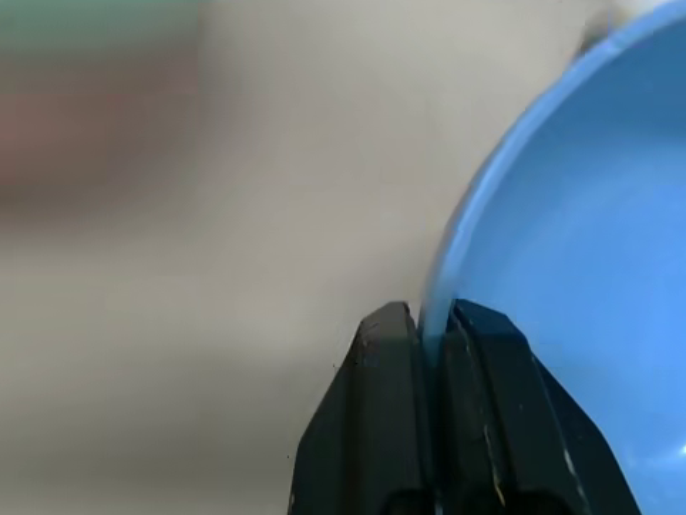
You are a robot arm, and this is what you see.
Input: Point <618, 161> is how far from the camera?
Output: Approximately 114 mm.
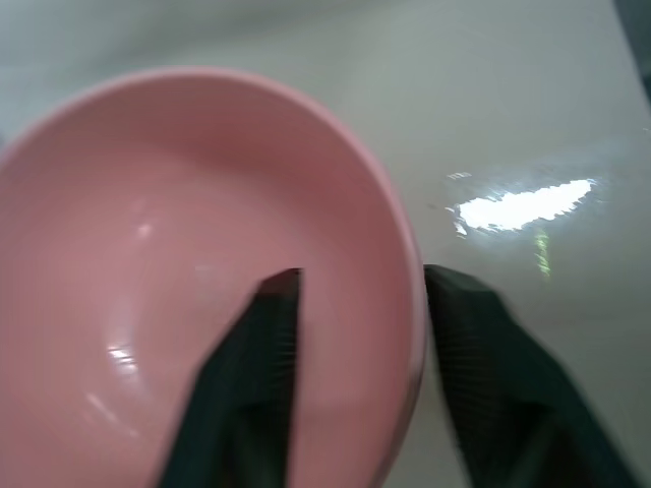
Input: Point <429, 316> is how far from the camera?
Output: Approximately 84 mm.
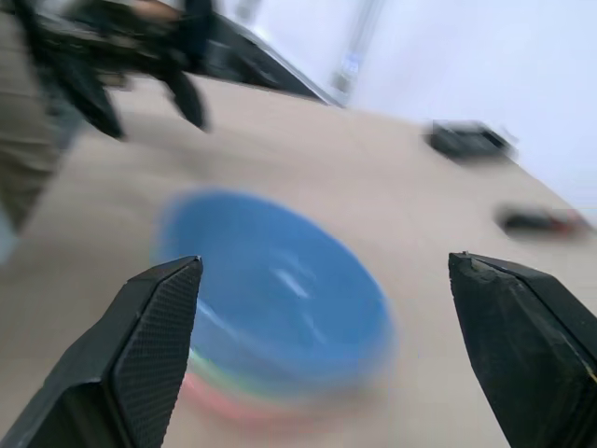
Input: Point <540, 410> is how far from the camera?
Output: Approximately 63 mm.
